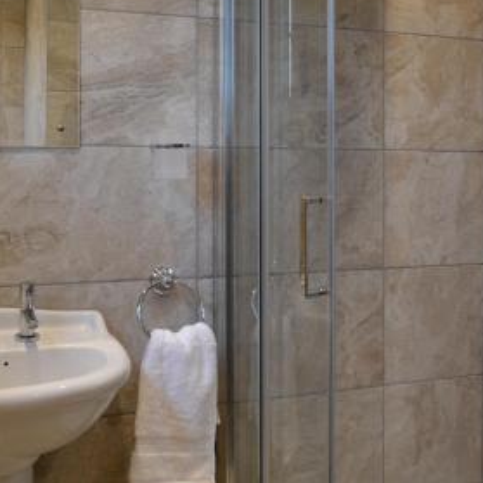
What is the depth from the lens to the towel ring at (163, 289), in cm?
185.5
